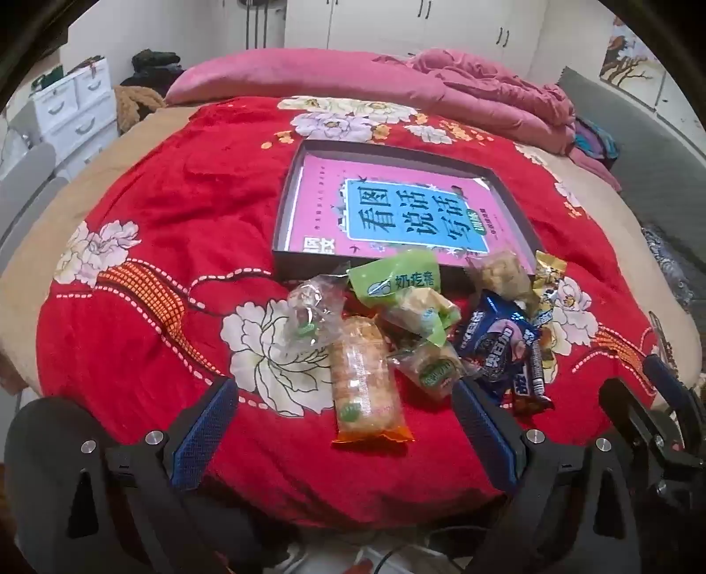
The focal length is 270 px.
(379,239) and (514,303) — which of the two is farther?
(379,239)

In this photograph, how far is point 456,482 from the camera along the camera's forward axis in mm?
163

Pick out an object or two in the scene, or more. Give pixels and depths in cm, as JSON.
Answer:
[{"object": "green label", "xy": [430, 367], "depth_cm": 17.5}, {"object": "pink book", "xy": [318, 177], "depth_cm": 32.4}, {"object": "shallow dark box", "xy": [287, 208], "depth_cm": 26.8}, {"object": "long orange-ended cracker packet", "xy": [364, 389], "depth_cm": 17.2}]

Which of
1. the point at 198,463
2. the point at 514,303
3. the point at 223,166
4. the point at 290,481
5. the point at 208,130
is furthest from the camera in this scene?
the point at 208,130

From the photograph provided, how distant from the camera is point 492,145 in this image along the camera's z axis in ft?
1.568

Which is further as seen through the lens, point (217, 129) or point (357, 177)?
point (217, 129)

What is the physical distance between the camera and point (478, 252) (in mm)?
285

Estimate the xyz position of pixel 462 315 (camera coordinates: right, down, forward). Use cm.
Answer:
(10.4, 1.2, 23.1)

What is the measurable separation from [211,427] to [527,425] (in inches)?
9.44

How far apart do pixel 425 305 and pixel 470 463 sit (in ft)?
0.427

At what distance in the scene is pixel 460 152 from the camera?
411 mm

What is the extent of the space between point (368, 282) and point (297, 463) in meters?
0.141

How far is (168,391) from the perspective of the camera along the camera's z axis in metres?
0.167

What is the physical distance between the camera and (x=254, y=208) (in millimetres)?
284

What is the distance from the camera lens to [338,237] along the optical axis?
270mm

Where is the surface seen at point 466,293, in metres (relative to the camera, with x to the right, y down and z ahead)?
(0.117, -0.009, 0.251)

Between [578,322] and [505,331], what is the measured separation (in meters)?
0.164

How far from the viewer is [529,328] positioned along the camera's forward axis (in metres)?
0.182
